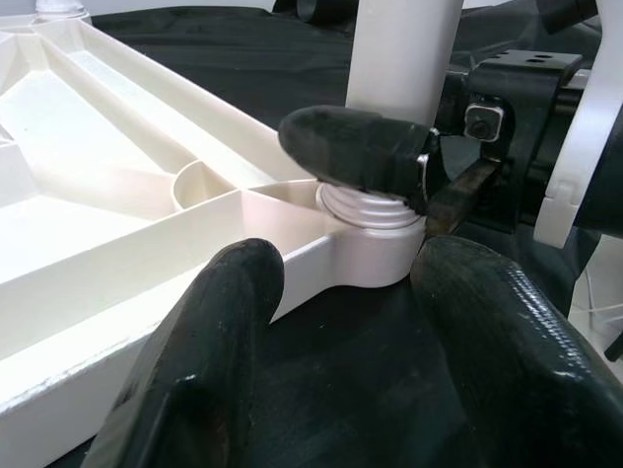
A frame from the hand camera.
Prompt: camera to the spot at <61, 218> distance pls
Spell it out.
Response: twenty-one centimetres

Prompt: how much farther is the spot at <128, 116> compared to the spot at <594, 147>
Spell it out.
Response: sixteen centimetres

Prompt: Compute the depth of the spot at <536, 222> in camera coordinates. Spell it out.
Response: thirteen centimetres

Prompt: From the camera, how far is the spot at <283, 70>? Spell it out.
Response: forty centimetres

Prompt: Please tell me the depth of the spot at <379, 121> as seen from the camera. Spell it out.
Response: thirteen centimetres

